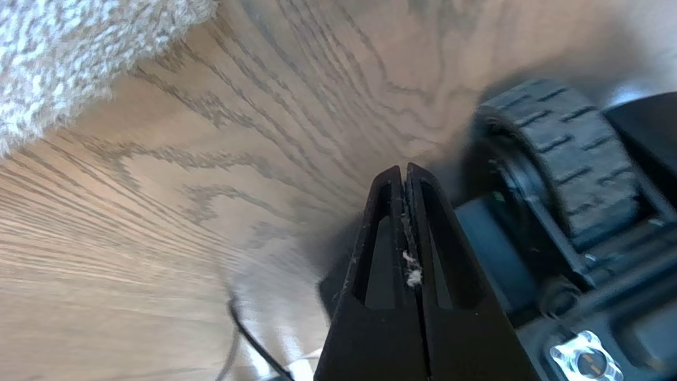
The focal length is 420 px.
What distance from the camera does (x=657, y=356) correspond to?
211 mm

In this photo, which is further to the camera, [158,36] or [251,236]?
[251,236]

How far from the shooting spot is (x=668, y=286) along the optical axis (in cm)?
22.5

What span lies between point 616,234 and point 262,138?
0.242 m

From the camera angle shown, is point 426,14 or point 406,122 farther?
point 406,122

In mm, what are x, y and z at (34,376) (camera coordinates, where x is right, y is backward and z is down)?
(-313, -452, 192)

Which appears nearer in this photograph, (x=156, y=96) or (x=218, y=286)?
(x=156, y=96)

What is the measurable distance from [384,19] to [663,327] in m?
0.230

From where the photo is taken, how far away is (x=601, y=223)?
0.261 metres

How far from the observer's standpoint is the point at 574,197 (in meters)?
0.262

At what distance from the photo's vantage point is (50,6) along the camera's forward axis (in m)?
0.146

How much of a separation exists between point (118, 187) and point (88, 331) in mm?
230

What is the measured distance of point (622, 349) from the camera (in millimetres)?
225

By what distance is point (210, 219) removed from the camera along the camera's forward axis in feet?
1.147

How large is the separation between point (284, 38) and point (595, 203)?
215mm

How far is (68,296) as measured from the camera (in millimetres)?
349

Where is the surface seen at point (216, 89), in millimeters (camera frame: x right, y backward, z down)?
(-66, -237, -55)

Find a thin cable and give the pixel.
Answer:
(251, 339)
